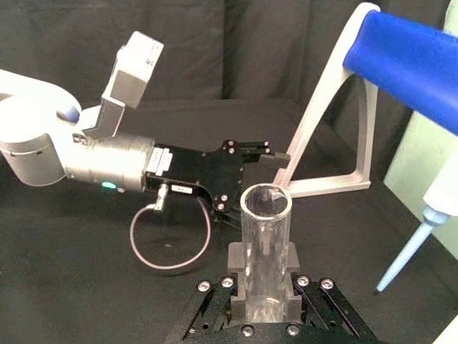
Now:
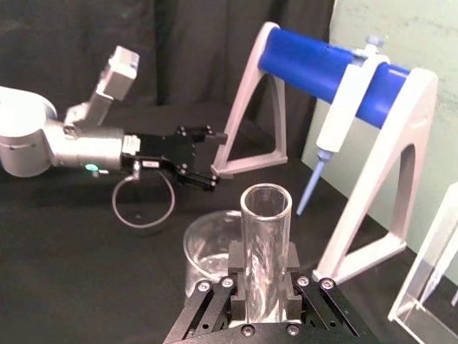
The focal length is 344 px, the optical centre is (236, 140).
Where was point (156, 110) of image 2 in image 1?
[219, 105]
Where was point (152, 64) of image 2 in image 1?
[219, 51]
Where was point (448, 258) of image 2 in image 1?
out of view
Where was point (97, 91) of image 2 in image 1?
[104, 95]
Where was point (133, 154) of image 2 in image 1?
[159, 174]
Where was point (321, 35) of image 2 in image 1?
[434, 24]
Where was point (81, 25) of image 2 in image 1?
[142, 4]
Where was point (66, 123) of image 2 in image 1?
[76, 129]
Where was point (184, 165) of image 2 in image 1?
[224, 198]
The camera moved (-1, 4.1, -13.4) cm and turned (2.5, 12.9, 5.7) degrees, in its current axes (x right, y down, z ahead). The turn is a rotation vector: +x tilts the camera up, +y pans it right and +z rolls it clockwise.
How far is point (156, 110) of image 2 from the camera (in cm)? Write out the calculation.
In image 1: (219, 105)
Lens distortion: small
With the camera's turn undone = (219, 105) rotated by (-2.5, -12.9, -5.7) degrees = (137, 125)
Shift in x = 137 − 156 = -19 px
Pixels from centre = 137 − 236 = -99 px
Depth = (focal length × move right − pixels from centre × move ahead) / shift = (344 × (-1) − (-99) × (-13.4)) / (-19) = (-344 − 1326.6) / (-19) = -1670.6 / (-19) = 87.9 cm
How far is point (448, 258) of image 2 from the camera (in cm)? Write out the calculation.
In image 1: out of view, so can't triangulate
Depth by eye ≈ 35.5 cm
